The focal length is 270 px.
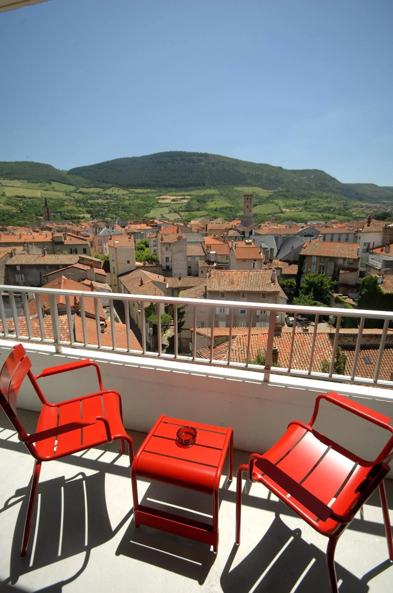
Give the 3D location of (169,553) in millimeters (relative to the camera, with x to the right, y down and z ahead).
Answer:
(-150, 1411, 1507)

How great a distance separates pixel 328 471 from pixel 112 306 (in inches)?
75.6

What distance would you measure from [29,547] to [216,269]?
27886 millimetres

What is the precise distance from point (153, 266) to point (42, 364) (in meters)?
33.2

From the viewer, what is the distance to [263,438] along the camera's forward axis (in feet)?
6.96

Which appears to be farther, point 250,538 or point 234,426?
point 234,426

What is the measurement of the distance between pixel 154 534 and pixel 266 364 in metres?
1.25

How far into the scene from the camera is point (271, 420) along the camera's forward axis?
206cm

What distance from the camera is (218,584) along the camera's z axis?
4.49 ft

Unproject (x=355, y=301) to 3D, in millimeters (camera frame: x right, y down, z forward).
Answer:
(18632, 636, 32156)

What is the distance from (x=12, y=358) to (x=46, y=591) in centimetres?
114

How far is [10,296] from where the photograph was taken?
2.45 metres

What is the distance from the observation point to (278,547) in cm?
154

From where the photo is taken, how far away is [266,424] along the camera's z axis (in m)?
2.08

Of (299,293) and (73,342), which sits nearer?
(73,342)

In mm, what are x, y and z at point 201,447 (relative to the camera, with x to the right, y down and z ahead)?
(31, 891, 1624)

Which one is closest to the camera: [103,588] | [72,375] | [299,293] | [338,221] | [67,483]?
[103,588]

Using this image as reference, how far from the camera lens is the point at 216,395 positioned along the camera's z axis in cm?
211

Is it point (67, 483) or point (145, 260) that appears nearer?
point (67, 483)

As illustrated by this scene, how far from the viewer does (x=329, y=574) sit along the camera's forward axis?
1142mm

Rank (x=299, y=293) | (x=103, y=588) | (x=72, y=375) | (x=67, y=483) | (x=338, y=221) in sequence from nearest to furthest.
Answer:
1. (x=103, y=588)
2. (x=67, y=483)
3. (x=72, y=375)
4. (x=299, y=293)
5. (x=338, y=221)

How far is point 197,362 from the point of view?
2250 mm

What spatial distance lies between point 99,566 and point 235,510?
32.3 inches
